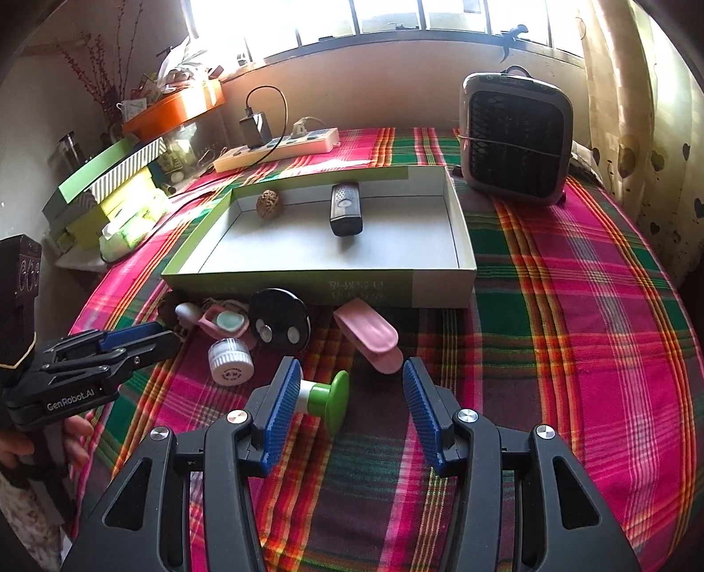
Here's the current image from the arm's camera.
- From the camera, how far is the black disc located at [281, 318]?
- 15.8cm
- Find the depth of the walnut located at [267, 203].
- 26.3cm
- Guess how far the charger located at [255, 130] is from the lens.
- 42.5cm
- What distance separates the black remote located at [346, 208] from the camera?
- 22.5cm
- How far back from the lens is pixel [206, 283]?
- 18.6cm
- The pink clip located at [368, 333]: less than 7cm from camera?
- no
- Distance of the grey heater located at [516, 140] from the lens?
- 19.2cm
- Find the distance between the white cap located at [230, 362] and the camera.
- 13.8cm
